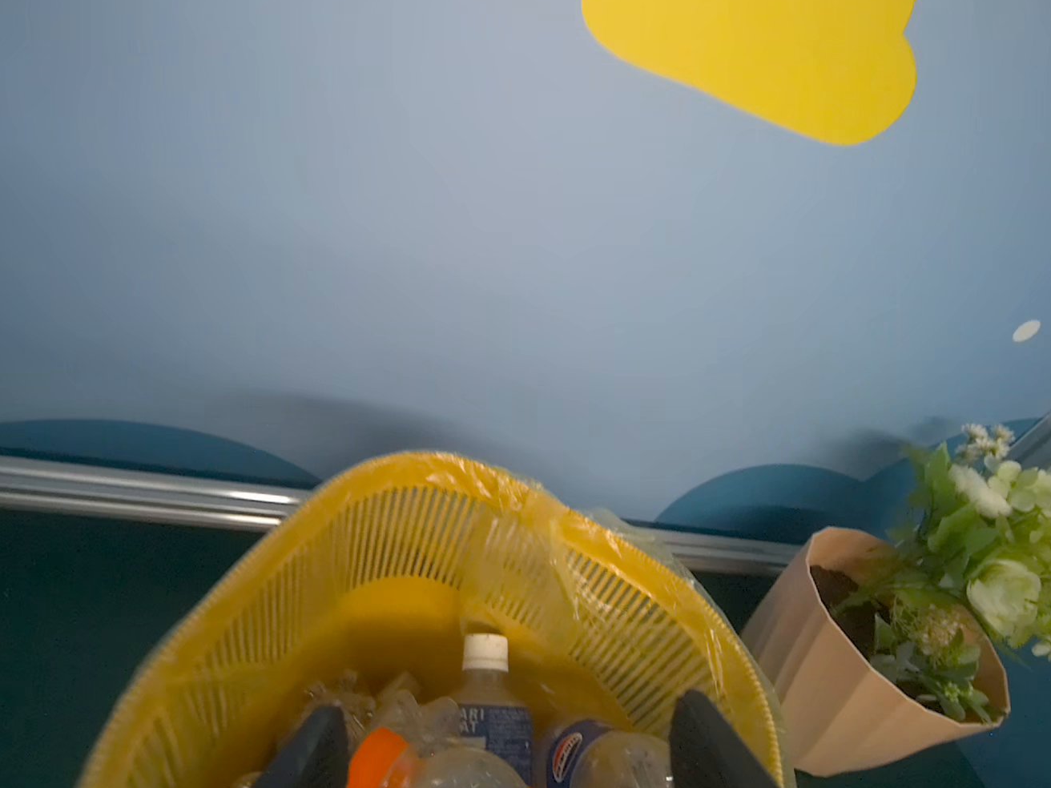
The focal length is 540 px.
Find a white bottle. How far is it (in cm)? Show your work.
Pixel: (493, 715)
Endpoints: (460, 717), (525, 704)
Span in pixels = √((525 - 460)² + (717 - 704)²) = 66 px
True span ≈ 4.1 cm
Distance = focal length · true span / span in pixels = 540 · 4.1 / 66 = 33.5 cm
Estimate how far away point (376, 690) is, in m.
0.362
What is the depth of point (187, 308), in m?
0.408
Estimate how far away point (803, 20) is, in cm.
33.1
